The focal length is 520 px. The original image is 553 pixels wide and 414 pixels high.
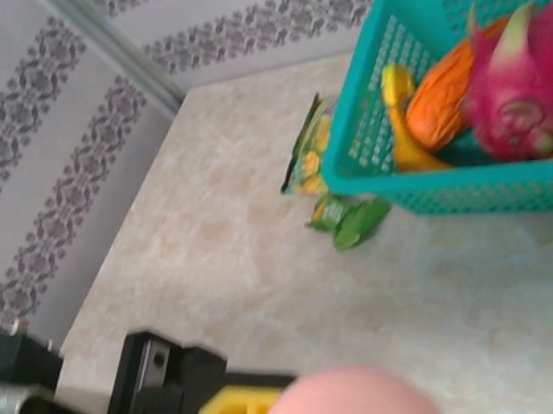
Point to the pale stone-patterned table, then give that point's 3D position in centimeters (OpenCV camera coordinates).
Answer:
(459, 311), at (14.8, 8.5, 42.3)

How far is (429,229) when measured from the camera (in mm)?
482

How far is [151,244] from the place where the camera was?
73.7cm

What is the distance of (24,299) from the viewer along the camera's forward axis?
0.752 meters

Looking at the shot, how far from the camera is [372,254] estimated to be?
50.4 cm

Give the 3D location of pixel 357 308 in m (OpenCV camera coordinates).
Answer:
(0.075, 0.094, 0.480)

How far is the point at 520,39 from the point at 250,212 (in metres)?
0.352

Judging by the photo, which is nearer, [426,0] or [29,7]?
[426,0]

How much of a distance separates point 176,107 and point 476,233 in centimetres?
62.6

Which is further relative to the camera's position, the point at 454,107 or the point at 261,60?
the point at 261,60

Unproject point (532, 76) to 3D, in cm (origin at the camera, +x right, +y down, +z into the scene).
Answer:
(18.1, -9.2, 38.6)

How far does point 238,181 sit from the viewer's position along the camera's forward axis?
2.265 feet

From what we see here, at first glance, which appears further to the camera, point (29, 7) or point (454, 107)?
point (29, 7)

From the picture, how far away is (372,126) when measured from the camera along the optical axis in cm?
48.6

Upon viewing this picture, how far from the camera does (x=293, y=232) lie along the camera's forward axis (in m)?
0.582

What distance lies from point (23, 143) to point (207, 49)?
0.308 m

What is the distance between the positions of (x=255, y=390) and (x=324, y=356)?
0.327m

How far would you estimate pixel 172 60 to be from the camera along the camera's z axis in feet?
2.836
